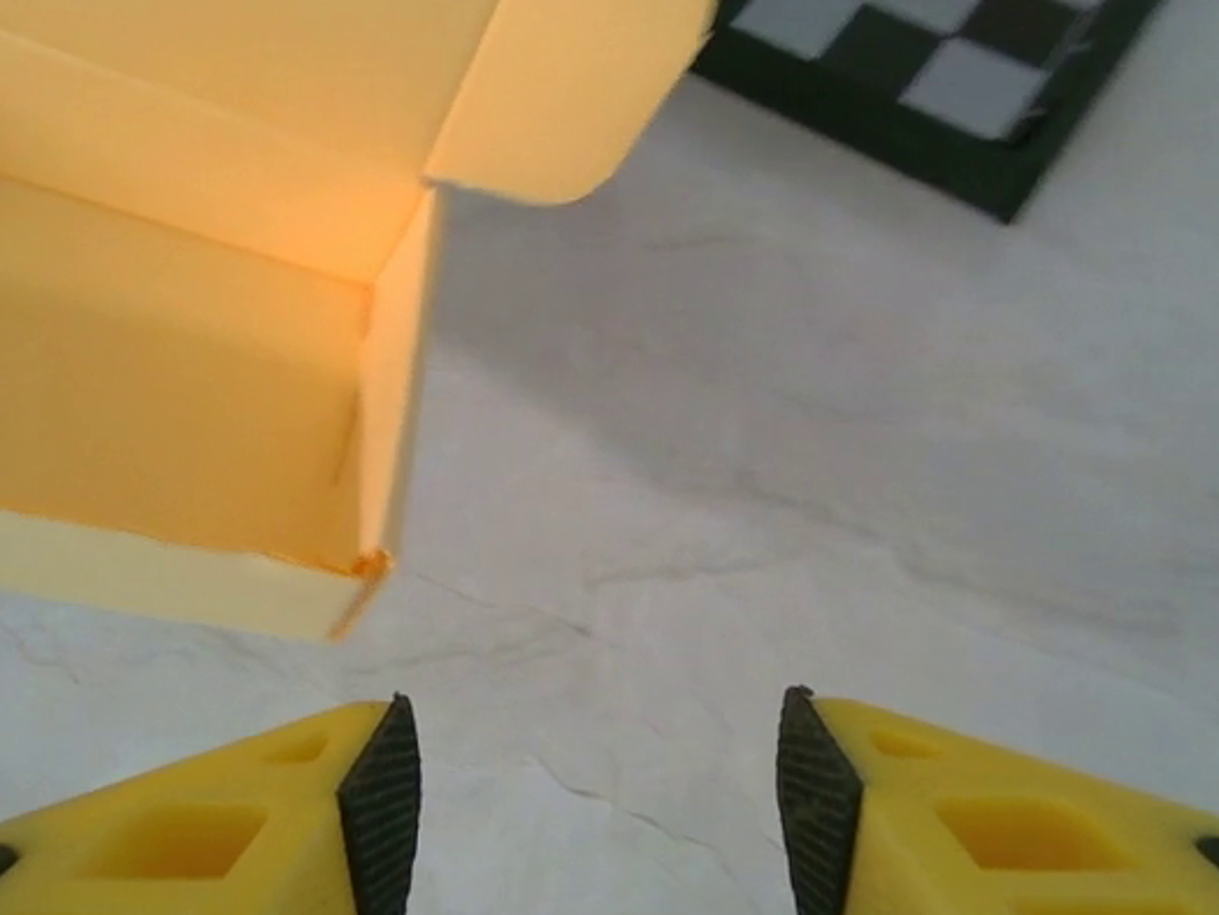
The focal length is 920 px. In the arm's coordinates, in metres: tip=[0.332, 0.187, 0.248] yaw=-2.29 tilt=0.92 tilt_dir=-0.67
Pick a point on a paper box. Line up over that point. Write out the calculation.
Paper box: pixel (172, 82)
Going straight down, the gripper lands at: (649, 821)
Offset right in the image ≈ -0.091 m
Offset up in the image ≈ 0.139 m
Image right, in the arm's axes = (cos(yaw), sin(yaw)) = (cos(-2.29), sin(-2.29)) = (-0.659, -0.752)
Image up, in the arm's axes = (-sin(yaw), cos(yaw)) = (0.752, -0.659)
Move = offset right × image right + offset up × image up = -0.091 × (-0.659, -0.752) + 0.139 × (0.752, -0.659) = (0.164, -0.023) m
New position = tip + move = (0.332, 0.187) + (0.164, -0.023) = (0.496, 0.164) m
Distance to move = √(0.164² + (-0.023)²) = 0.166 m
Lined up before moving (within 0.02 m)? 0.166 ≥ 0.02, so no
